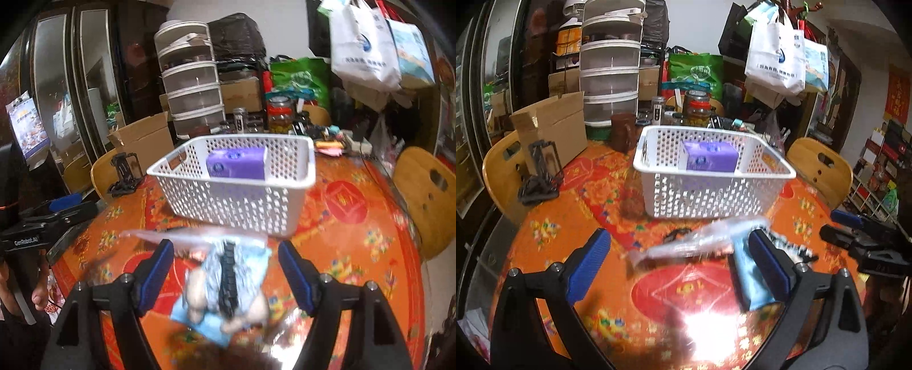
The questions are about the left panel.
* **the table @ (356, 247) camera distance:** 238 millimetres
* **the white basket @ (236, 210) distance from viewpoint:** 282 millimetres
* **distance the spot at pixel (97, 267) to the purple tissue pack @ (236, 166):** 382 millimetres
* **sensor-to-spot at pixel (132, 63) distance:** 805 millimetres
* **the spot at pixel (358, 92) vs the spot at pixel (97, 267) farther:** the spot at pixel (358, 92)
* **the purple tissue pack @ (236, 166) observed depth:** 345 millimetres
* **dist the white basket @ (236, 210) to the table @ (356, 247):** 231 millimetres
